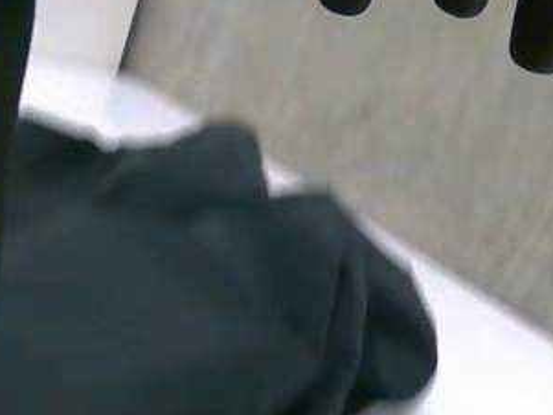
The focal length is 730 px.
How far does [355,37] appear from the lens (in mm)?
750

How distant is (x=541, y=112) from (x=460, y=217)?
12.0cm

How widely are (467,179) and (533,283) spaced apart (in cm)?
11.5

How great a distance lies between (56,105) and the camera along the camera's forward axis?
780mm

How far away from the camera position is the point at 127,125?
789mm

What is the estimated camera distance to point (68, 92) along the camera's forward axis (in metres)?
0.83

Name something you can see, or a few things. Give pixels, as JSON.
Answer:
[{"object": "shorts", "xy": [105, 382]}]

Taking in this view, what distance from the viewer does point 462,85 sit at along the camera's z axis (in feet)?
2.22

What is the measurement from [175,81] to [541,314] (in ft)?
1.71

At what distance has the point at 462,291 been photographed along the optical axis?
653 mm

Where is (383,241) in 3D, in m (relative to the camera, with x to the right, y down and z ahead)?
(0.106, 0.034, 0.716)

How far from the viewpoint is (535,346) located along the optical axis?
0.60 meters

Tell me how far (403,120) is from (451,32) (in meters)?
0.09

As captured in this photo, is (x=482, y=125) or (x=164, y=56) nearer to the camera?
(x=482, y=125)

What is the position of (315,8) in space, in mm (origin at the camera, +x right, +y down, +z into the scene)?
(42, -209, 780)

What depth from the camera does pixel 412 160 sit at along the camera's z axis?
71.2 centimetres
